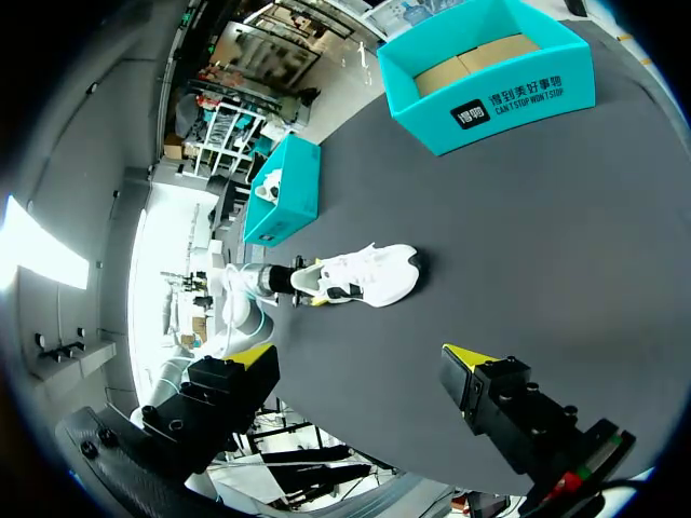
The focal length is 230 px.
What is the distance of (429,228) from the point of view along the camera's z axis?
1.302 ft

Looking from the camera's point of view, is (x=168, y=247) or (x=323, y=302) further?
(x=168, y=247)

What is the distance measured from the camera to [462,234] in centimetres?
34.7

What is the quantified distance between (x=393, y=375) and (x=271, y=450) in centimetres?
413.3

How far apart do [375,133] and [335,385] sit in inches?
26.92

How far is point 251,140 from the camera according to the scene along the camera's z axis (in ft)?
11.152

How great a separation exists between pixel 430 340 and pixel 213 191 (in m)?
5.011

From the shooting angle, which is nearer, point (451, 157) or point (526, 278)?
point (526, 278)

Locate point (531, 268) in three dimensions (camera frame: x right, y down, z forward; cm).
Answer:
(24.6, 0.3, 25.7)

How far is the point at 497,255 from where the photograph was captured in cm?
30.0

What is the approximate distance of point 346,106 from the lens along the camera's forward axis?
7.169ft

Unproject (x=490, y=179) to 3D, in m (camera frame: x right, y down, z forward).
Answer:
(0.217, -0.143, 0.312)

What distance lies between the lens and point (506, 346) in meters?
0.269

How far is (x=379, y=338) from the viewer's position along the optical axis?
0.452m

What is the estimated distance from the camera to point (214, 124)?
2.537 metres

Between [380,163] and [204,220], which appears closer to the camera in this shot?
[380,163]

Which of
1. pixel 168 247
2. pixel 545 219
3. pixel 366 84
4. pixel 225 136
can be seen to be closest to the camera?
pixel 545 219

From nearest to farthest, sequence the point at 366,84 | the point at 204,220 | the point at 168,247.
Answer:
the point at 366,84 → the point at 168,247 → the point at 204,220

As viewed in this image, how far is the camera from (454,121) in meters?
0.293

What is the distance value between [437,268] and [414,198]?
0.495ft

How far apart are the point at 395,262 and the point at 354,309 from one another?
18.8cm

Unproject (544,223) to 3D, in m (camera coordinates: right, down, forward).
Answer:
(0.268, -0.061, 0.245)

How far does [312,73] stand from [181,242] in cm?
425.1
